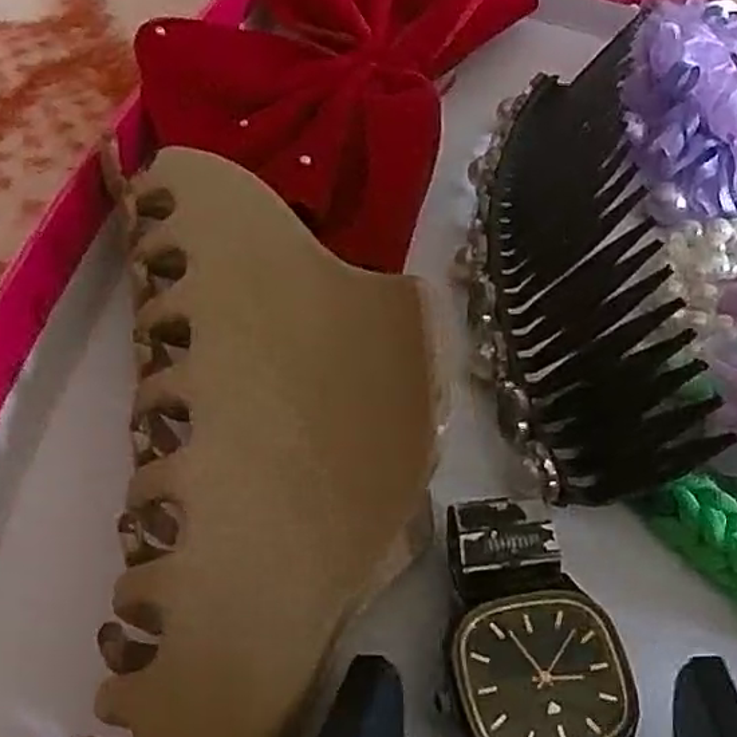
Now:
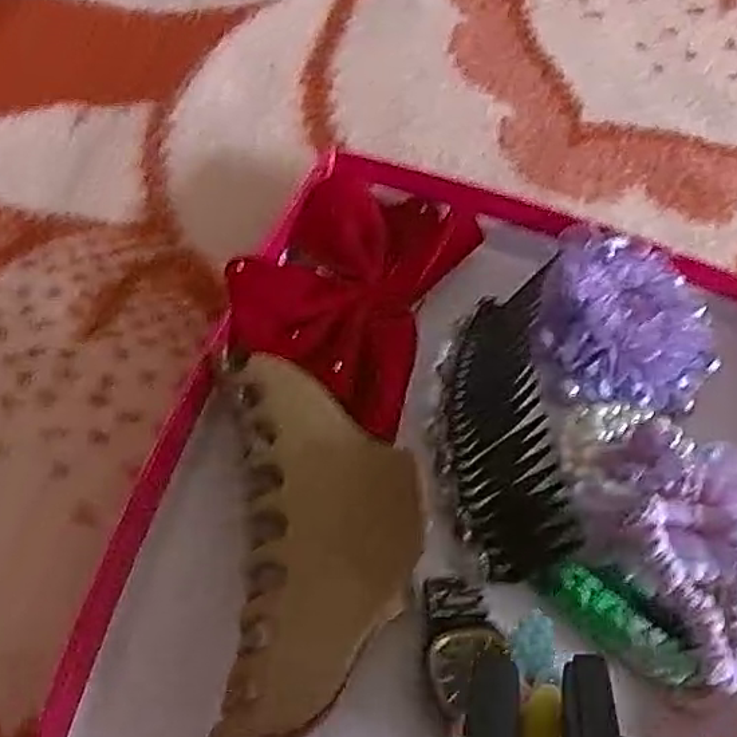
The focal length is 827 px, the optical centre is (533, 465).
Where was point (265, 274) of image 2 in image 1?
[200, 39]
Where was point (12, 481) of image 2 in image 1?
out of view
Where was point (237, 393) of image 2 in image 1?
[132, 207]
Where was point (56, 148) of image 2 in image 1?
out of view
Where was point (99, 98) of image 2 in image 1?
out of view
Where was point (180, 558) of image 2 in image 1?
[47, 485]
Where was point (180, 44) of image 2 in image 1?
out of view
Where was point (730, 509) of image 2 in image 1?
out of view
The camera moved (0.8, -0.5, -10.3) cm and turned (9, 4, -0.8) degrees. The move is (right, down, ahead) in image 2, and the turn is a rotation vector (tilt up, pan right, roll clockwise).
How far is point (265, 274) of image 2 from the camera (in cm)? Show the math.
Same point in image 1: (200, 39)
Lens distortion: too large to triangulate
Estimated depth ≈ 26.2 cm
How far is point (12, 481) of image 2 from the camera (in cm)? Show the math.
Same point in image 1: out of view, so can't triangulate
Estimated depth ≈ 21.8 cm
